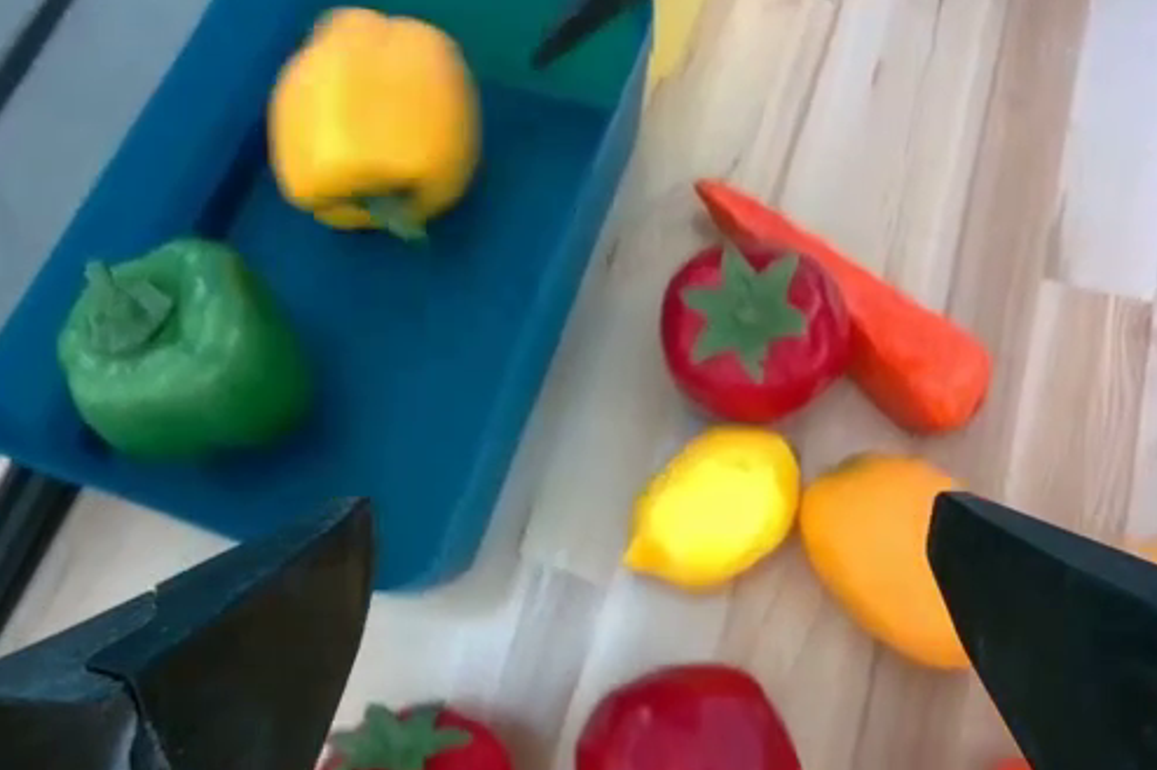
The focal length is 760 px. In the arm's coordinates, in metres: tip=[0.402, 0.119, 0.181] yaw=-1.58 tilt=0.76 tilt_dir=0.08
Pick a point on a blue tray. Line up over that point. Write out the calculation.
Blue tray: pixel (427, 324)
Going straight down, the gripper lands at: (655, 649)
Offset right in the image ≈ -0.095 m
Offset up in the image ≈ 0.136 m
Image right, in the arm's axes = (cos(yaw), sin(yaw)) = (cos(-1.58), sin(-1.58)) = (-0.009, -1.000)
Image up, in the arm's axes = (-sin(yaw), cos(yaw)) = (1.000, -0.009)
Move = offset right · image right + offset up · image up = -0.095 · (-0.009, -1.000) + 0.136 · (1.000, -0.009) = (0.137, 0.094) m
Target = tip + move = (0.402, 0.119) + (0.137, 0.094) = (0.539, 0.213) m
Length of the move = √(0.137² + 0.094²) = 0.166 m
Already lined up (within 0.02 m)? 0.166 ≥ 0.02, so no
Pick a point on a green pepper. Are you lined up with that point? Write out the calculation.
Green pepper: pixel (179, 347)
Going straight down, the gripper lands at: (655, 649)
Offset right in the image ≈ -0.156 m
Offset up in the image ≈ 0.090 m
Image right, in the arm's axes = (cos(yaw), sin(yaw)) = (cos(-1.58), sin(-1.58)) = (-0.009, -1.000)
Image up, in the arm's axes = (-sin(yaw), cos(yaw)) = (1.000, -0.009)
Move = offset right · image right + offset up · image up = -0.156 · (-0.009, -1.000) + 0.090 · (1.000, -0.009) = (0.091, 0.155) m
Target = tip + move = (0.402, 0.119) + (0.091, 0.155) = (0.493, 0.274) m
Length of the move = √(0.091² + 0.155²) = 0.180 m
Lined up (within 0.02 m)? 0.180 ≥ 0.02, so no
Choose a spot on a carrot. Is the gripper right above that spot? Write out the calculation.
Carrot: pixel (921, 366)
Going straight down, the gripper lands at: (655, 649)
Offset right in the image ≈ 0.100 m
Offset up in the image ≈ 0.096 m
Image right, in the arm's axes = (cos(yaw), sin(yaw)) = (cos(-1.58), sin(-1.58)) = (-0.009, -1.000)
Image up, in the arm's axes = (-sin(yaw), cos(yaw)) = (1.000, -0.009)
Move = offset right · image right + offset up · image up = 0.100 · (-0.009, -1.000) + 0.096 · (1.000, -0.009) = (0.095, -0.101) m
Target = tip + move = (0.402, 0.119) + (0.095, -0.101) = (0.497, 0.018) m
Length of the move = √(0.095² + (-0.101)²) = 0.139 m
Lined up (within 0.02 m)? 0.139 ≥ 0.02, so no
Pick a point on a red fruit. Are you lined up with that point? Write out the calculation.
Red fruit: pixel (682, 747)
Going straight down, the gripper lands at: (655, 649)
Offset right in the image ≈ 0.006 m
Offset up in the image ≈ -0.031 m
Image right, in the arm's axes = (cos(yaw), sin(yaw)) = (cos(-1.58), sin(-1.58)) = (-0.009, -1.000)
Image up, in the arm's axes = (-sin(yaw), cos(yaw)) = (1.000, -0.009)
Move = offset right · image right + offset up · image up = 0.006 · (-0.009, -1.000) + (-0.031) · (1.000, -0.009) = (-0.031, -0.006) m
Target = tip + move = (0.402, 0.119) + (-0.031, -0.006) = (0.371, 0.113) m
Length of the move = √((-0.031)² + (-0.006)²) = 0.032 m
Lined up (within 0.02 m)? 0.032 ≥ 0.02, so no
